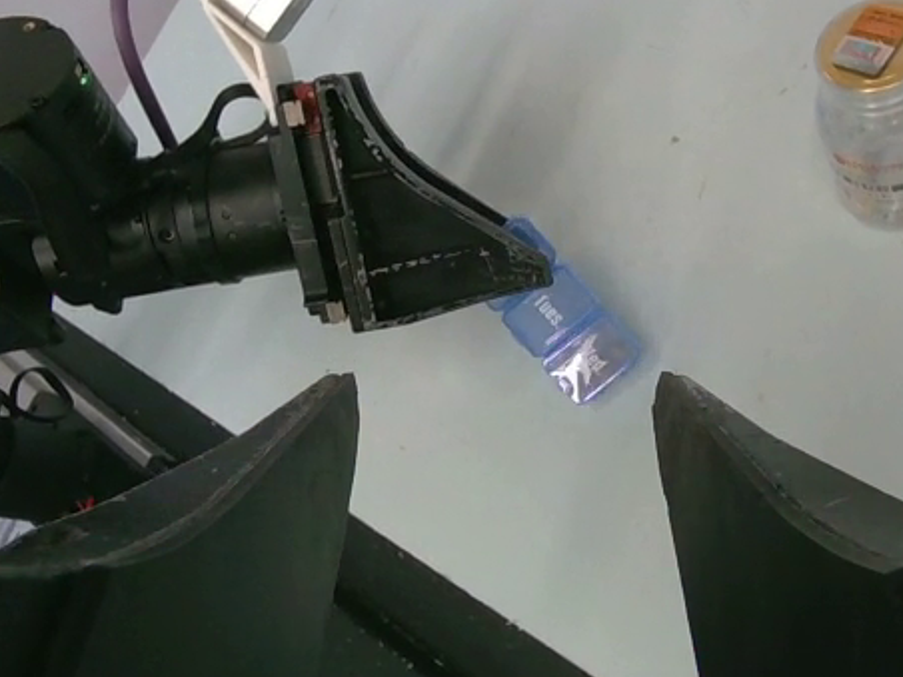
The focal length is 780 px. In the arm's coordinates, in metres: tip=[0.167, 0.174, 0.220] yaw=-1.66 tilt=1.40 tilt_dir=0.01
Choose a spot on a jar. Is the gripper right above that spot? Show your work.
Jar: at (890, 94)
Spot straight below the gripper: (775, 551)
Gap right in the image ≈ 0.081 m
Gap up in the image ≈ 0.125 m
Image right, in the arm's axes = (cos(yaw), sin(yaw)) = (cos(-1.66), sin(-1.66)) = (-0.089, -0.996)
Image up, in the arm's axes = (-sin(yaw), cos(yaw)) = (0.996, -0.089)
Move = gap right × image right + gap up × image up = 0.081 × (-0.089, -0.996) + 0.125 × (0.996, -0.089) = (0.117, -0.092) m
Target = tip + move = (0.167, 0.174) + (0.117, -0.092) = (0.284, 0.082) m
Distance to move = √(0.117² + (-0.092)²) = 0.149 m
Lined up (within 0.02 m)? 0.149 ≥ 0.02, so no
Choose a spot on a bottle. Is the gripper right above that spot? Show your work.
Bottle: at (588, 350)
Spot straight below the gripper: (775, 551)
Gap right in the image ≈ -0.066 m
Gap up in the image ≈ 0.095 m
Image right, in the arm's axes = (cos(yaw), sin(yaw)) = (cos(-1.66), sin(-1.66)) = (-0.089, -0.996)
Image up, in the arm's axes = (-sin(yaw), cos(yaw)) = (0.996, -0.089)
Move = gap right × image right + gap up × image up = -0.066 × (-0.089, -0.996) + 0.095 × (0.996, -0.089) = (0.100, 0.057) m
Target = tip + move = (0.167, 0.174) + (0.100, 0.057) = (0.267, 0.231) m
Distance to move = √(0.100² + 0.057²) = 0.115 m
Lined up (within 0.02 m)? 0.115 ≥ 0.02, so no
